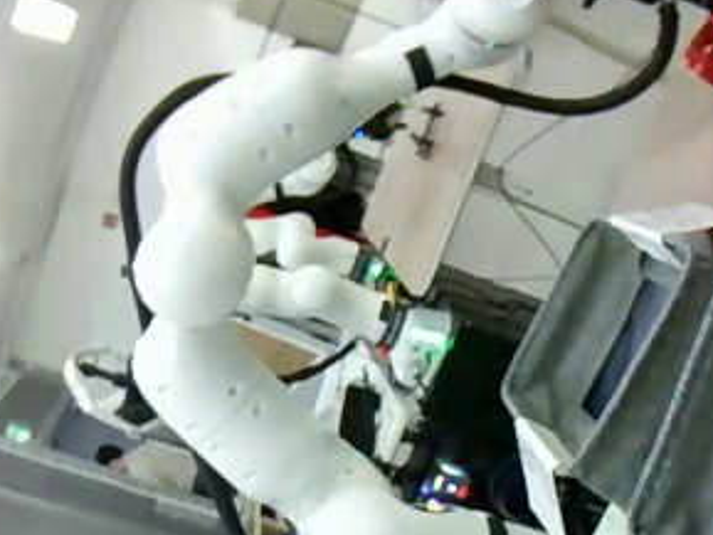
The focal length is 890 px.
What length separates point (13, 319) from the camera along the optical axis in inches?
206.27

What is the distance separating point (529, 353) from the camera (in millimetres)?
962

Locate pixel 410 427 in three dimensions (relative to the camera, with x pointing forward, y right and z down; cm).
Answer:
(202.3, 12.2, 36.2)

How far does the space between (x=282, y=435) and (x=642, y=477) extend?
0.347 metres

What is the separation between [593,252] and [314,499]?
1.278ft

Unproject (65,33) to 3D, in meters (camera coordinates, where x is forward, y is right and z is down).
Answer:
(4.474, -1.520, -1.249)

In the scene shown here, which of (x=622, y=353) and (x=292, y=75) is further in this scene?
(x=622, y=353)

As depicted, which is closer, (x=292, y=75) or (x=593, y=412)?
(x=292, y=75)

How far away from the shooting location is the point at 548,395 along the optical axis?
94.9 centimetres

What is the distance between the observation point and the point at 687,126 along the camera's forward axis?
97.4cm

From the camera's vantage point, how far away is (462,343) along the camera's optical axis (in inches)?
77.85

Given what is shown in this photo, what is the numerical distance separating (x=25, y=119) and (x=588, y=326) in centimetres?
397.6

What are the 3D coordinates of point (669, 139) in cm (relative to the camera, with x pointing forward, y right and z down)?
(101.5, 36.4, -15.8)

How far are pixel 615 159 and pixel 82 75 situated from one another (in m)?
3.703

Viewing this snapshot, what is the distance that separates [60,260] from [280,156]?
5100mm

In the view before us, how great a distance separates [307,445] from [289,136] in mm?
291

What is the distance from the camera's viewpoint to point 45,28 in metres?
4.140

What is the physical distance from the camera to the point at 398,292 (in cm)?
207.7

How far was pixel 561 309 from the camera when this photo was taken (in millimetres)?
949

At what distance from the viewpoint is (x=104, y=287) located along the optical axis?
5627 mm
